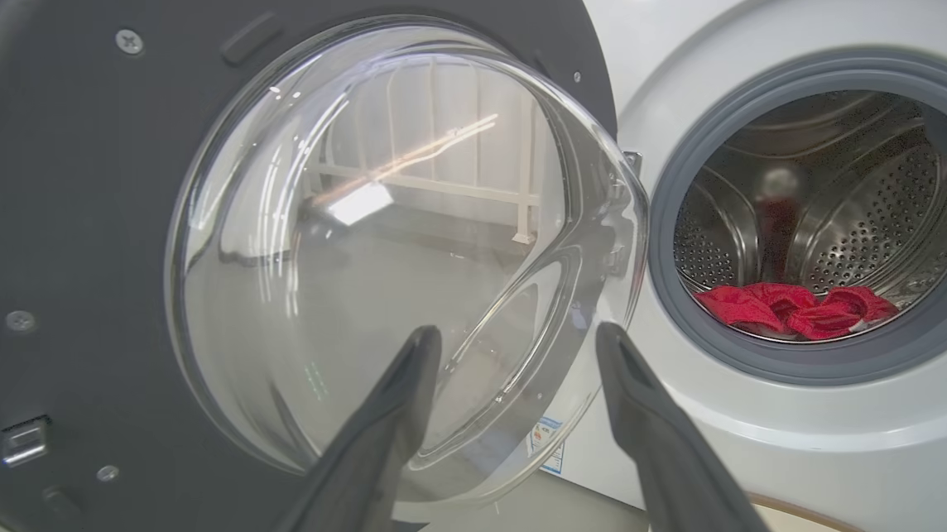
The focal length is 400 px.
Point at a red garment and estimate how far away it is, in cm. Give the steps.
Position in the image: (779, 306)
Endpoints: (795, 334), (796, 286)
Size in pixels = √((796 - 795)² + (334 - 286)²) = 48 px
Physical size ≈ 6.3 cm
Depth = focal length · physical size / size in pixels = 400 · 6.3 / 48 = 52.5 cm
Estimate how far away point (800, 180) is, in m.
0.669
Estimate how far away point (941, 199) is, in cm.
59.1
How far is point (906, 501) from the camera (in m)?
0.435
